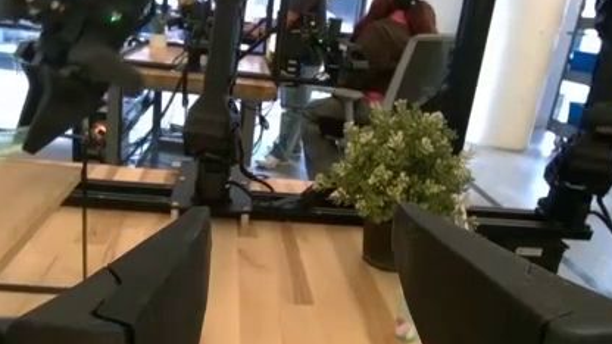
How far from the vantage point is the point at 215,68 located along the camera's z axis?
0.68 meters

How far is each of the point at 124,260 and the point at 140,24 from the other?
0.39m

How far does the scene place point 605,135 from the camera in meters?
0.79

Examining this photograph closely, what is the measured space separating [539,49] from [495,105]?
0.63 m

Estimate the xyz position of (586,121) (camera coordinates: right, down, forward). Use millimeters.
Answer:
(435, -81, 784)

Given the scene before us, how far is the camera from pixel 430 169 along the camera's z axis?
584 mm

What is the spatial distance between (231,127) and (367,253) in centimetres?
26.5

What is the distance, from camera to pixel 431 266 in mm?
90

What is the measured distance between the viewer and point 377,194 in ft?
1.91

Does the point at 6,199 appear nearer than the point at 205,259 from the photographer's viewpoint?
No

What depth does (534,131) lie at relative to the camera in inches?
195.41

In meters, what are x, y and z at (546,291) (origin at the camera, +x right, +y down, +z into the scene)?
(0.033, 0.016, 0.070)

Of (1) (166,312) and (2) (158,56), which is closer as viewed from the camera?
(1) (166,312)

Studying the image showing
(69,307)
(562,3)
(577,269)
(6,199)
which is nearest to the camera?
(69,307)

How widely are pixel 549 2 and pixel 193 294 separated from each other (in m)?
5.11

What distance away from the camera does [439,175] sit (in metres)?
0.58

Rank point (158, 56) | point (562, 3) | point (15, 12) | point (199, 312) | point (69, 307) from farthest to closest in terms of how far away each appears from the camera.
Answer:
point (562, 3) > point (158, 56) > point (15, 12) > point (199, 312) > point (69, 307)

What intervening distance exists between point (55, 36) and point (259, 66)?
6.466 feet

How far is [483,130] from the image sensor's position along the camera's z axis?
4.77 meters

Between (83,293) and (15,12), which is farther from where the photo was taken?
(15,12)

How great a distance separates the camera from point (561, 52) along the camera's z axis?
15.465 ft

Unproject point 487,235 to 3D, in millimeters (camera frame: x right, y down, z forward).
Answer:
(299, 105, 833)

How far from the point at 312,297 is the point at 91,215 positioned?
13.88 inches
